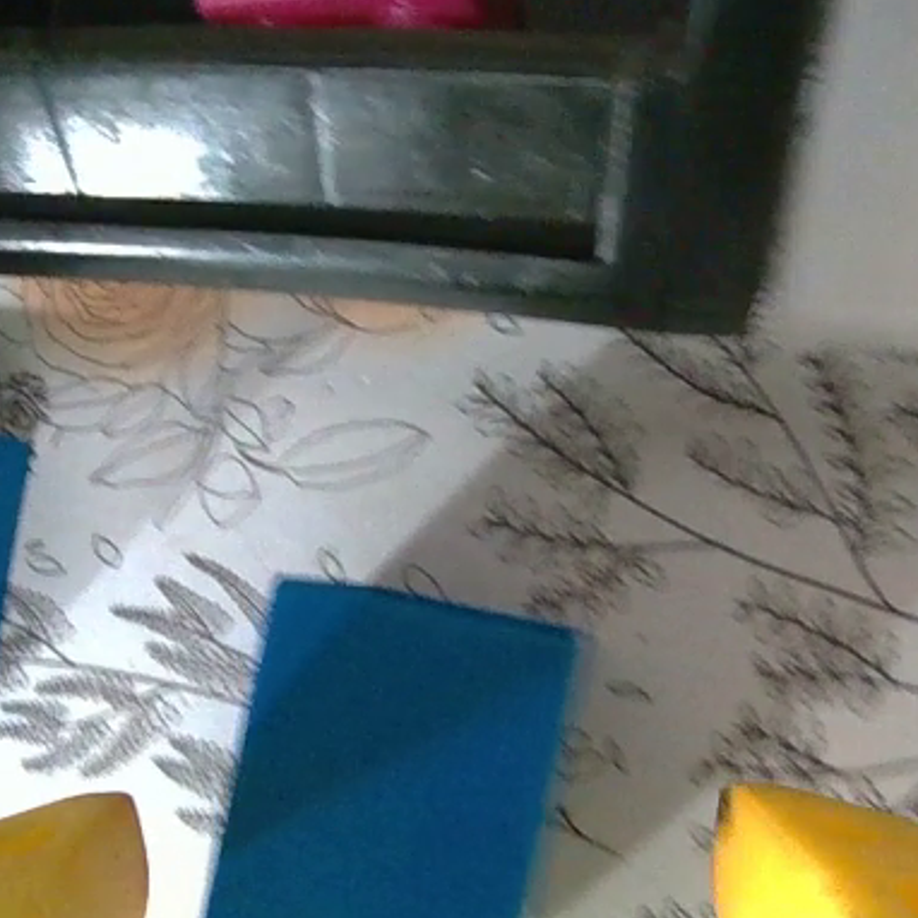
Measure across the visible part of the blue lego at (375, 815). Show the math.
Actual span ≈ 3.1 cm
Edge pixels: (233, 784), (533, 850)
Apparent span = √((533 − 233)² + (850 − 784)²) = 307 px
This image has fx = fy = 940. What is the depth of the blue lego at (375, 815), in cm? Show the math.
Depth = focal length × actual span / apparent span = 940 × 3.1 / 307 = 9.5 cm
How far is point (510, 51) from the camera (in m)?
0.081
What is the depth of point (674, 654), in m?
0.116
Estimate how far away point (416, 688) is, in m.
0.093
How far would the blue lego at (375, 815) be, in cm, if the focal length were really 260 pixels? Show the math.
Depth = focal length × actual span / apparent span = 260 × 3.1 / 307 = 2.6 cm
